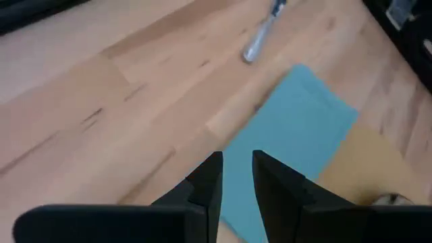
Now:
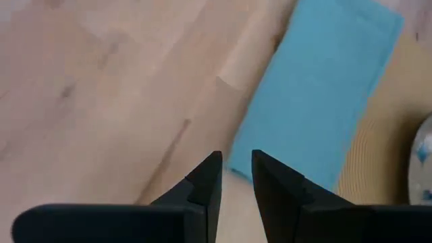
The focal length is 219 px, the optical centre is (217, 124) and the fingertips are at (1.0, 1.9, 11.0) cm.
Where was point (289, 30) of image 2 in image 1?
[269, 98]
